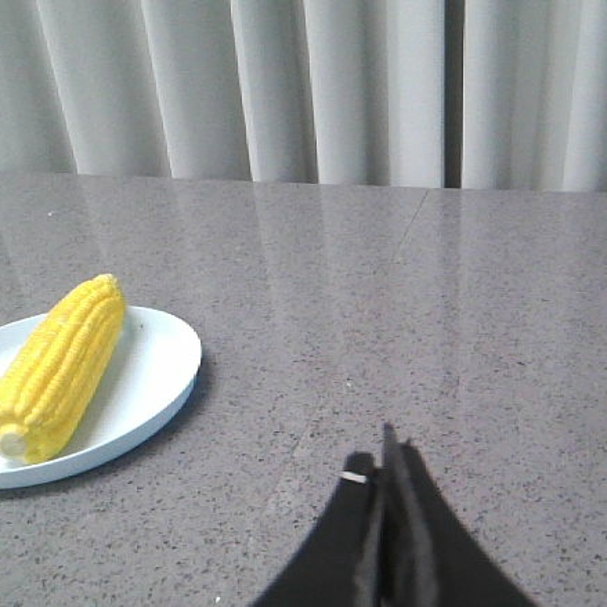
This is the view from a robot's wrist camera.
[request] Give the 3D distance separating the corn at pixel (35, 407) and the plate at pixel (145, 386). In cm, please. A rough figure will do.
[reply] 8 centimeters.
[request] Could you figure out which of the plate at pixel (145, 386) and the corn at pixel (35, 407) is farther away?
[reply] The plate.
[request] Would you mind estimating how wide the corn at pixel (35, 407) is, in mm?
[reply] 49 millimeters.
